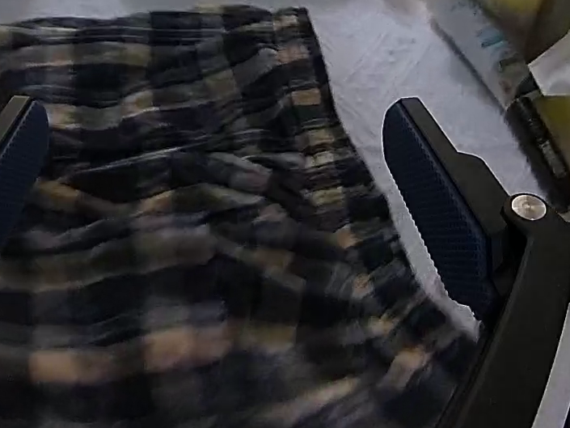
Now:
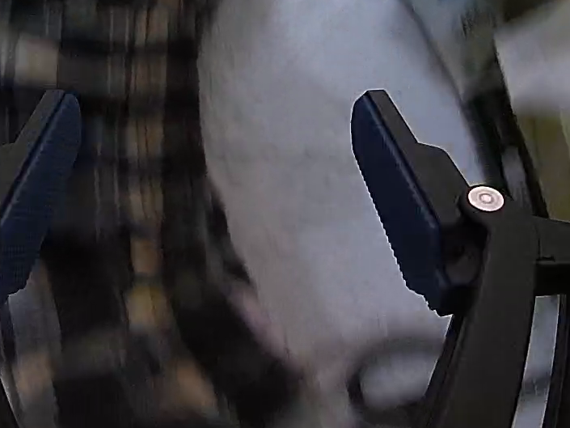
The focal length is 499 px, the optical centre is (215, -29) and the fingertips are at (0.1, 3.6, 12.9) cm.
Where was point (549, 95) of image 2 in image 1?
[562, 91]
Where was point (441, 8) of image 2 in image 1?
[485, 53]
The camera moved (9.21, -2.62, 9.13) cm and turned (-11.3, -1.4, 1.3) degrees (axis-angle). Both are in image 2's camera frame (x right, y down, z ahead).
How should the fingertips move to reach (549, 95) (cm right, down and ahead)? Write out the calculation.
In image 1: (562, 91)
Lens distortion: too large to triangulate
Depth ≈ 13.6 cm
Right of the camera ≈ 11.2 cm
Down from the camera ≈ 4.2 cm
From the fingertips = (right, down, depth) − fingertips = (11.2, 4.2, 13.6) − (0.1, 3.6, 12.9) = (11.1, 0.6, 0.7) cm
Between the fingers? no
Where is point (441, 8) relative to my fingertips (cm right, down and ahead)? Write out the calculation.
In image 1: (485, 53)
Lens distortion: too large to triangulate
Depth ≈ 23.1 cm
Right of the camera ≈ 11.3 cm
Down from the camera ≈ 1.8 cm
From the fingertips = (right, down, depth) − fingertips = (11.3, 1.8, 23.1) − (0.1, 3.6, 12.9) = (11.2, -1.8, 10.2) cm
Between the fingers? no
